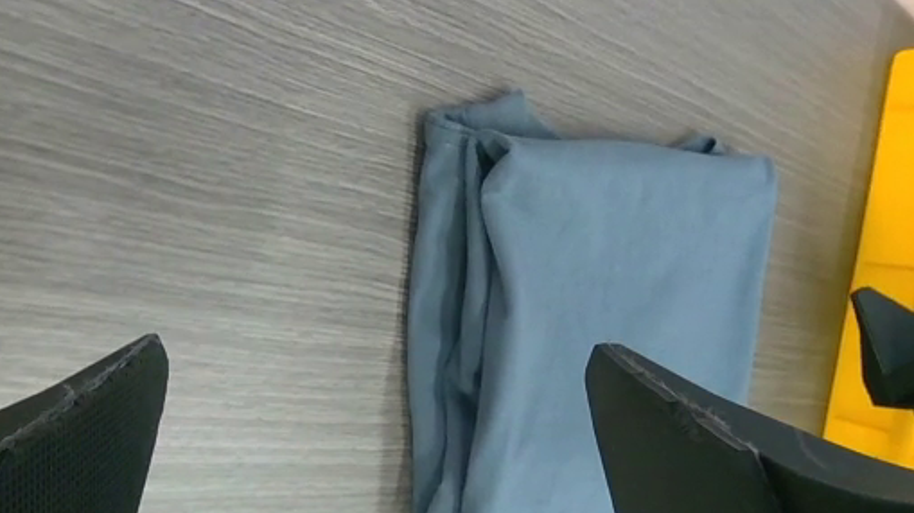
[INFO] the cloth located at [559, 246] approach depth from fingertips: 5.0 inches
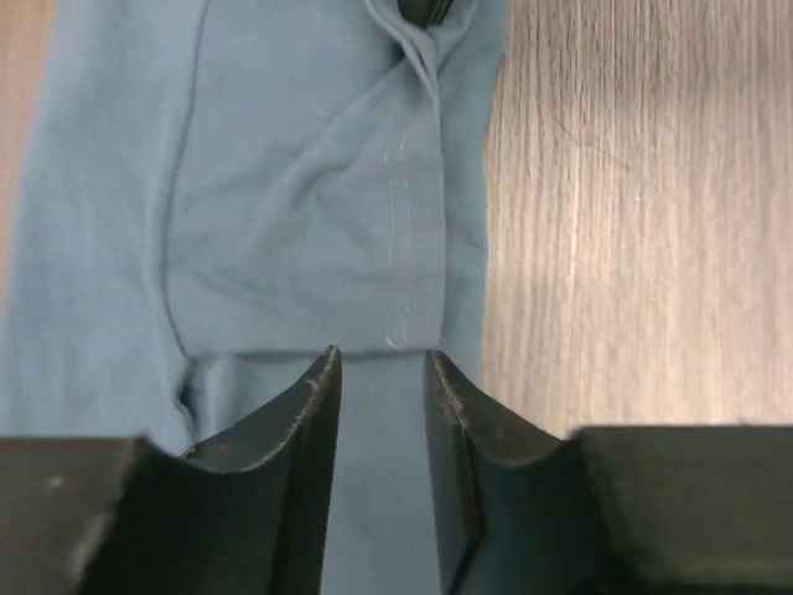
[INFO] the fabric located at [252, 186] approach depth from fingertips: 3.7 inches
